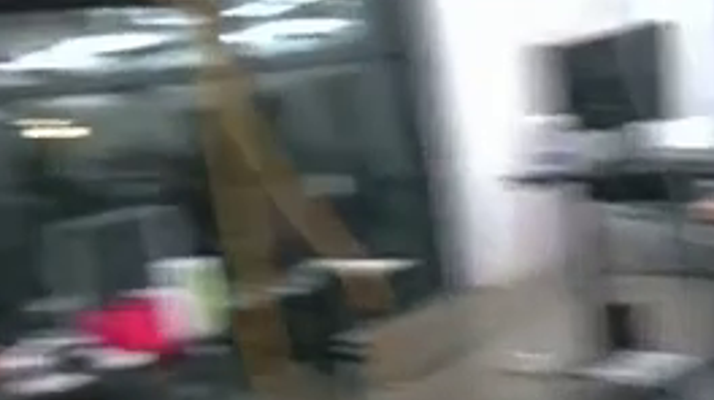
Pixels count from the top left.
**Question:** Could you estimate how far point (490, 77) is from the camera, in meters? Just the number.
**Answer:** 4.55

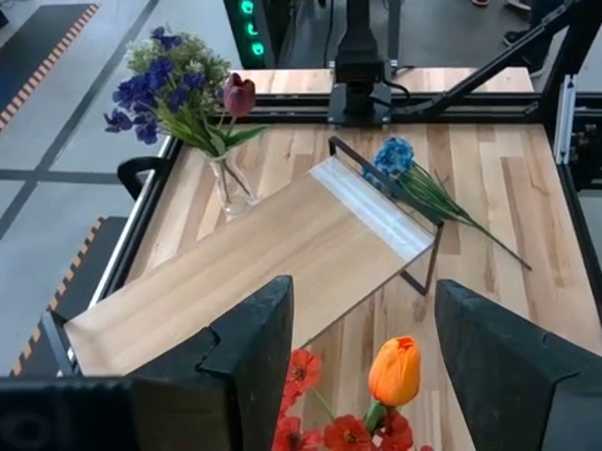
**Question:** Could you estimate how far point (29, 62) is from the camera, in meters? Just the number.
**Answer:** 2.78

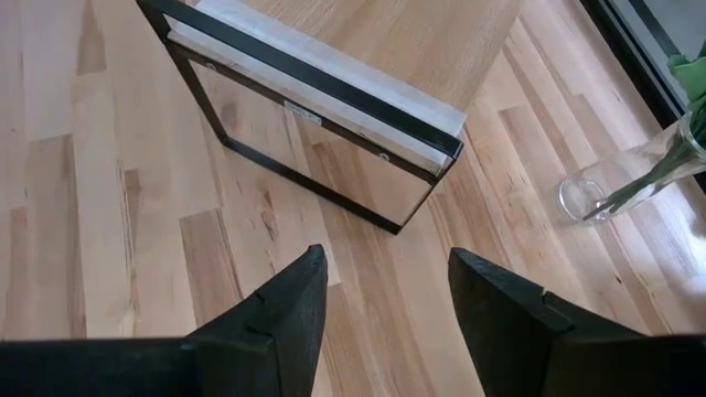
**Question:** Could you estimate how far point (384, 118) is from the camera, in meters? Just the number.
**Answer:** 0.18

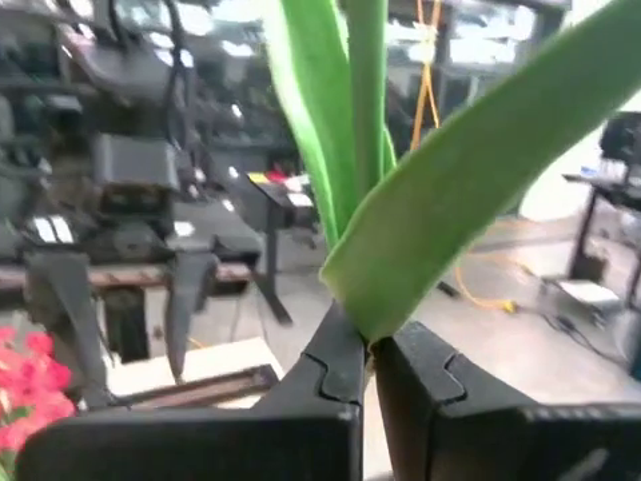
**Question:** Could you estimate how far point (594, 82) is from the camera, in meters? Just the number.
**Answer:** 0.07

